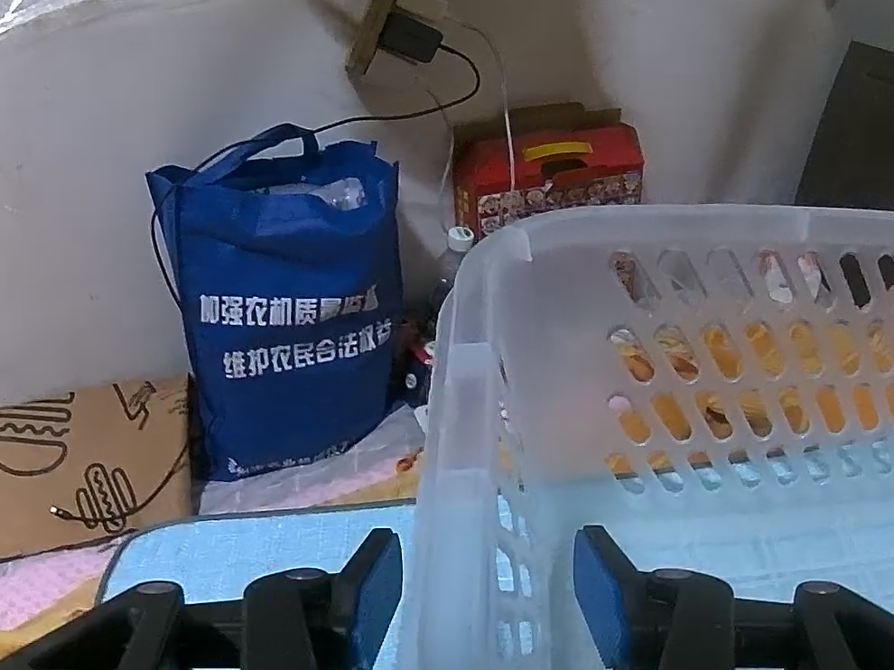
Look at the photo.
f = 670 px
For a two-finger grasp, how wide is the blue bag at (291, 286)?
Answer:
23.2 cm
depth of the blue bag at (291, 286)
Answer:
63.2 cm
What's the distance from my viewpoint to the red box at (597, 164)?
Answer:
83.8 cm
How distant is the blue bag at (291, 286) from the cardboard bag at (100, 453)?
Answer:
31.3 cm
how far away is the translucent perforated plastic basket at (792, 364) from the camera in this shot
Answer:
21.3 cm
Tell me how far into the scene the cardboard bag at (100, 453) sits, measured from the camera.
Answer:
68.6 cm
